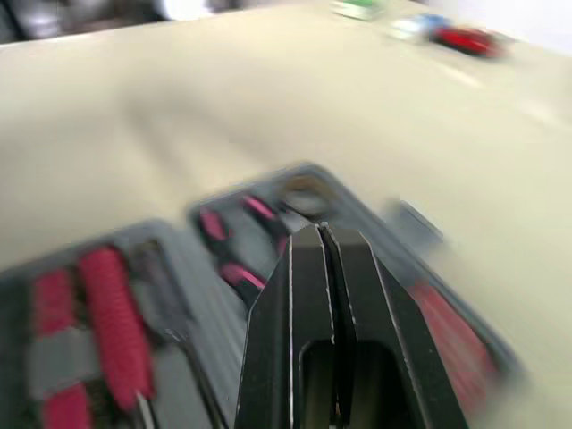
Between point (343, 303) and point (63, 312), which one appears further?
point (63, 312)

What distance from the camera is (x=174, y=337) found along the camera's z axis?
19.1 cm

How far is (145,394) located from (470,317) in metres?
0.18

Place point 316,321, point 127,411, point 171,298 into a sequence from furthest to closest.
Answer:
1. point 171,298
2. point 127,411
3. point 316,321

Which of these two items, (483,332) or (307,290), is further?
(483,332)

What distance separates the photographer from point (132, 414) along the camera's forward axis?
0.528ft

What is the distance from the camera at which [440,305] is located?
200 mm

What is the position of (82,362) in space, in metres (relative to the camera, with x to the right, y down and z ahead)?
(-0.104, 0.076, 0.177)

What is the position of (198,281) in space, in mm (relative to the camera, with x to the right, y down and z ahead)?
(-53, 42, 214)

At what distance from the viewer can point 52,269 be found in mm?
214

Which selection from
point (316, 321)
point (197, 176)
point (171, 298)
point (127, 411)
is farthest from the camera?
point (197, 176)

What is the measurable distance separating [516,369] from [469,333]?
27 millimetres

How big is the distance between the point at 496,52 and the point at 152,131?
1.766ft

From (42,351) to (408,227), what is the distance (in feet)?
0.76

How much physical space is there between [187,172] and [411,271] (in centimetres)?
19.5

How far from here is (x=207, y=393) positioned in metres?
0.17

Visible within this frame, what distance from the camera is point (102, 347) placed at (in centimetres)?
18.3

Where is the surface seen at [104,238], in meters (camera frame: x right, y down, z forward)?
(-0.121, 0.017, 0.232)

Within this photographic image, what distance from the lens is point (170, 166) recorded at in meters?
0.31

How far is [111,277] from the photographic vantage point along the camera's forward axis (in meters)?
0.21

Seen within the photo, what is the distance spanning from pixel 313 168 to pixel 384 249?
98 millimetres

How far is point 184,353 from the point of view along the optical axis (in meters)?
0.18

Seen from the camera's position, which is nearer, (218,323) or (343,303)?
(343,303)
